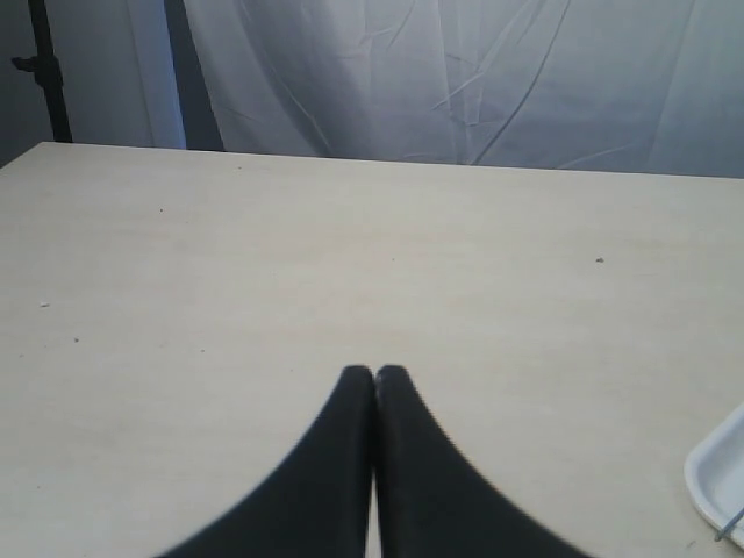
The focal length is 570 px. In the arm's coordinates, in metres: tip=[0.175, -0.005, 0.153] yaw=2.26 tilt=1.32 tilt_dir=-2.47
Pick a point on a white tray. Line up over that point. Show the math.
White tray: pixel (714, 465)
Going straight down, the gripper lands: below the image
Offset right in the image ≈ 0.198 m
Offset up in the image ≈ 0.115 m
Image right, in the arm's axes = (cos(yaw), sin(yaw)) = (cos(2.26), sin(2.26)) = (-0.636, 0.772)
Image up, in the arm's axes = (-sin(yaw), cos(yaw)) = (-0.772, -0.636)
Move = offset right × image right + offset up × image up = 0.198 × (-0.636, 0.772) + 0.115 × (-0.772, -0.636) = (-0.215, 0.080) m
Goal = tip + move = (0.175, -0.005) + (-0.215, 0.080) = (-0.040, 0.075) m
Length of the move = √((-0.215)² + 0.080²) = 0.229 m
Already lined up (within 0.02 m)? 0.229 ≥ 0.02, so no
